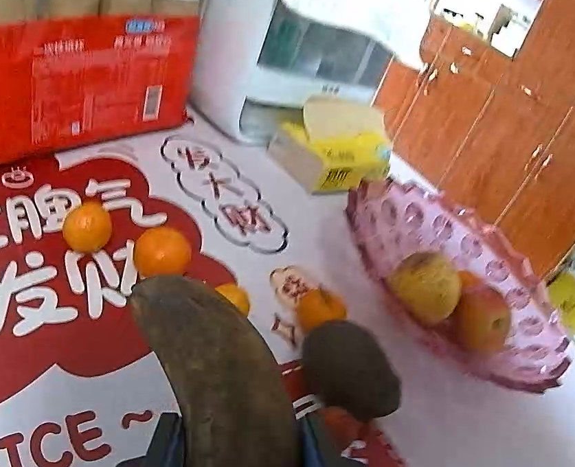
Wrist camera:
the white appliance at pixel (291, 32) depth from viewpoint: 47.6 cm
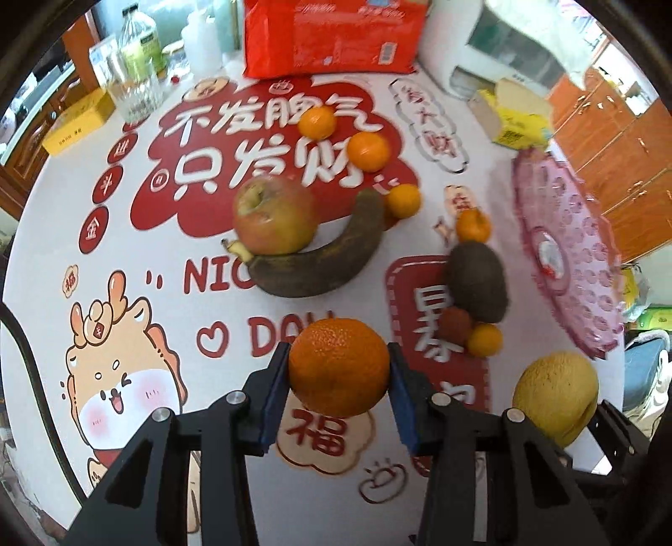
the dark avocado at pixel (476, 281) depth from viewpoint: 18.4 cm
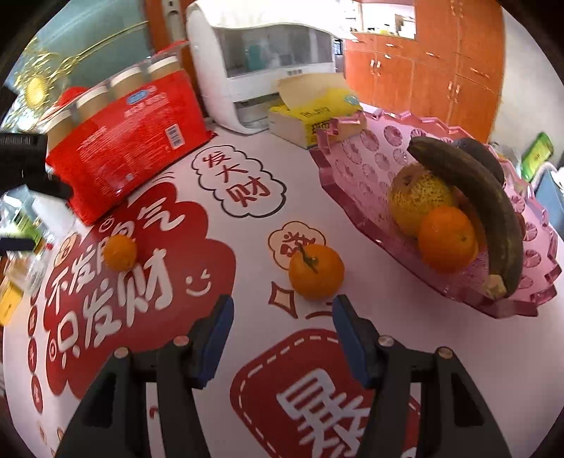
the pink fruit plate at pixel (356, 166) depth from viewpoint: 19.6 cm
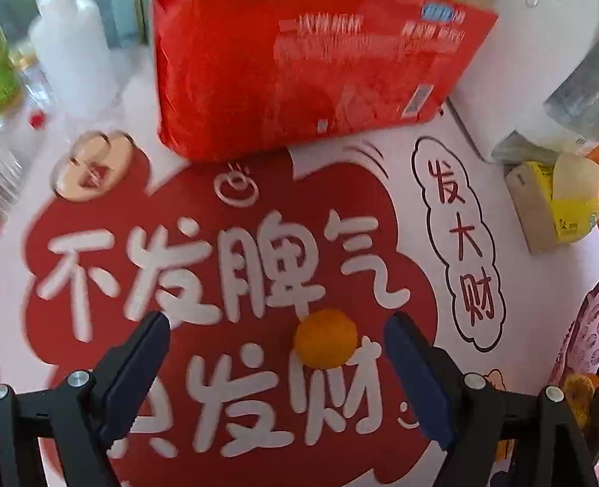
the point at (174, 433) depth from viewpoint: 16.8 cm
